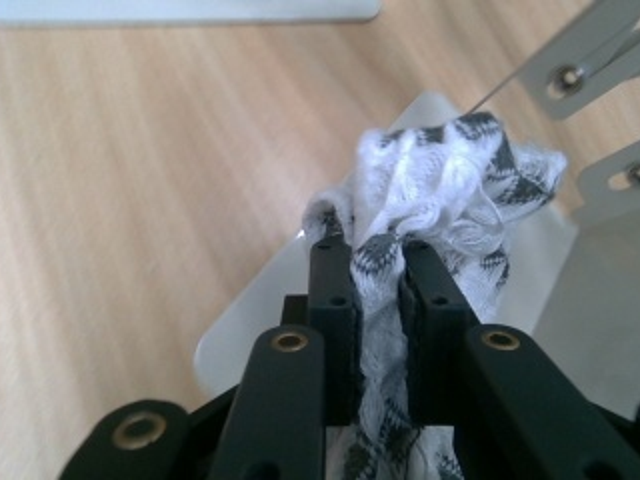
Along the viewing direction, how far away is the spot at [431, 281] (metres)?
0.082
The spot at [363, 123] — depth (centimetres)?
15.2
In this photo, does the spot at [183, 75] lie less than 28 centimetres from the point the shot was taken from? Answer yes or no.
yes
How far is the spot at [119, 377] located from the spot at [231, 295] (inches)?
1.3
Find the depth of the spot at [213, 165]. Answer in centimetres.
12.7
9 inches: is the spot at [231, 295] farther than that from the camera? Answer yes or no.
no
